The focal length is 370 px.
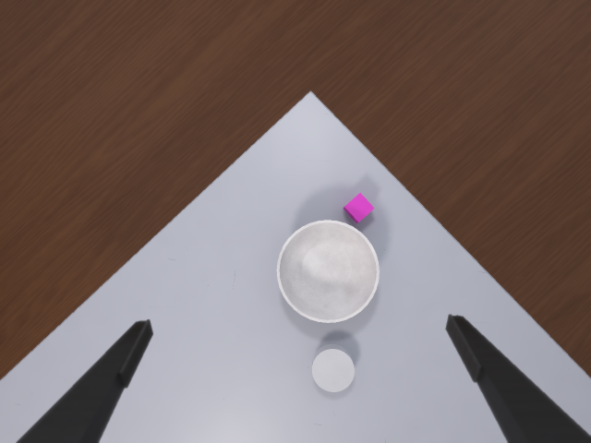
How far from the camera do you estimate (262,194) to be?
451 mm

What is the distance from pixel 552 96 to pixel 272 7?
985 mm

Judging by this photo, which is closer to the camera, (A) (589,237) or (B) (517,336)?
(B) (517,336)

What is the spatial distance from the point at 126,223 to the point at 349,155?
1.043 metres

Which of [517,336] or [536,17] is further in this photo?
[536,17]

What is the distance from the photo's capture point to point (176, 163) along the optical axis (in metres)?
1.261

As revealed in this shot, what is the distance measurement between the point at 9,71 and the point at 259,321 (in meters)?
1.474

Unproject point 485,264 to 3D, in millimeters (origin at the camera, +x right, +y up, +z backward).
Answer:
(614, -139, -1182)

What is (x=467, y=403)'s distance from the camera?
42.3 cm

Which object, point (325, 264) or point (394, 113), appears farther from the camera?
point (394, 113)

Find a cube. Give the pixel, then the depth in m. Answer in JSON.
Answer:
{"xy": [358, 208], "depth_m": 0.419}

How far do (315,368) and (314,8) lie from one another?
124.0 cm

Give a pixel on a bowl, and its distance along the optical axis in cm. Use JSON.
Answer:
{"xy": [328, 271], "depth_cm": 43.7}

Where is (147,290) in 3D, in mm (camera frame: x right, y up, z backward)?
(-184, -85, -453)

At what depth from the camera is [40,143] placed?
1294 millimetres

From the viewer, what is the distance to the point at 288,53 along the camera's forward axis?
4.136 ft

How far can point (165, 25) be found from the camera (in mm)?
1293

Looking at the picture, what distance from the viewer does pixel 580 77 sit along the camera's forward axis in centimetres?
119.9

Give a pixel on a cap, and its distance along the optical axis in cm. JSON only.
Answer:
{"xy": [332, 368], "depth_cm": 41.5}

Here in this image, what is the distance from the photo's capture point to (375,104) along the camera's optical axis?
1233 millimetres
